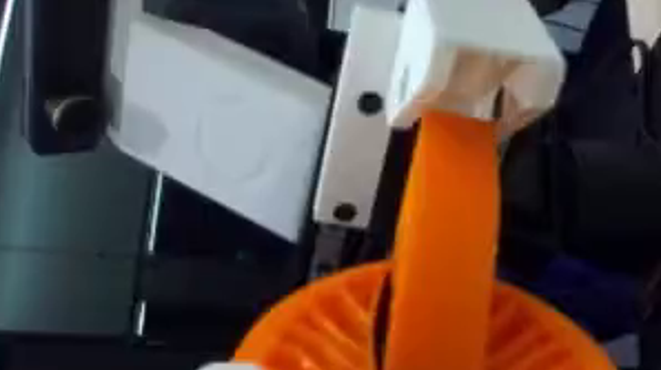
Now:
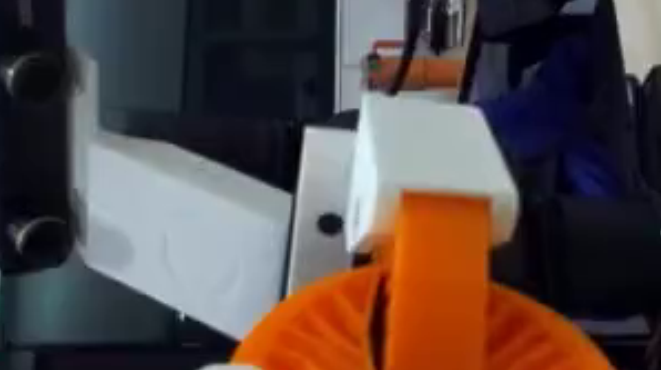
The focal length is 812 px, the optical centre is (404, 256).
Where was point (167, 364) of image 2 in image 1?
[128, 360]
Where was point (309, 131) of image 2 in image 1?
[353, 9]
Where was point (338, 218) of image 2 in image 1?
[378, 97]
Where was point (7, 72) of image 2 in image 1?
out of view
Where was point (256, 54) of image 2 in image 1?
hidden
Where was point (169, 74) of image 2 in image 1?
hidden
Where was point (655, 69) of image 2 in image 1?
out of view
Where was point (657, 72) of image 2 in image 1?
out of view
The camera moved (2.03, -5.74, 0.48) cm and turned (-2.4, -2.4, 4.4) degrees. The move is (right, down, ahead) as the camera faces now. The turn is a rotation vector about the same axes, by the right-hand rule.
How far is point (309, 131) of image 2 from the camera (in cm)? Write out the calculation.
Same point in image 1: (353, 9)
Lens distortion: small
Without the rotation = (353, 9) rotated by (2.4, 2.4, -4.4) degrees = (366, -25)
Disparity in y = -25 - 131 = -156 px
Pixels from centre = -25 - 256 = -281 px
Depth = (focal length * move down - pixels from centre * move ahead) / disparity = (812 * (-5.74) - (-281) * 0.48) / (-156) = (-4660.88 - (-134.88)) / (-156) = -4526 / (-156) = 29.0 cm
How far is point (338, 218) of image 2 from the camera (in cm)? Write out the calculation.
Same point in image 1: (378, 97)
Lens distortion: small
Without the rotation = (378, 97) rotated by (2.4, 2.4, -4.4) degrees = (398, 63)
Disparity in y = 63 - 218 = -155 px
Pixels from centre = 63 - 256 = -193 px
Depth = (focal length * move down - pixels from centre * move ahead) / disparity = (812 * (-5.74) - (-193) * 0.48) / (-155) = (-4660.88 - (-92.64)) / (-155) = -4568.24 / (-155) = 29.5 cm
